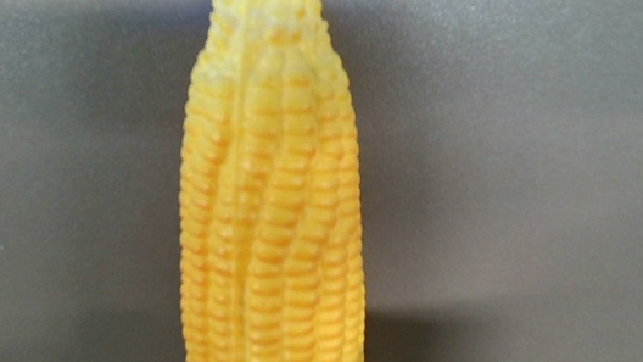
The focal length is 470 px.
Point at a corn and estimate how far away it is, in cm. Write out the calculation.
Position in the image: (273, 251)
Edge pixels: (180, 217), (361, 214)
Size in the image = sqrt((361 - 180)^2 + (217 - 214)^2) = 181 px
Actual size ≈ 4.4 cm
Depth = focal length * actual size / size in the image = 470 * 4.4 / 181 = 11.4 cm
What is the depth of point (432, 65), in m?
0.126
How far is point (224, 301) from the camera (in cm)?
11.2
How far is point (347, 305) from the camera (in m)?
0.118
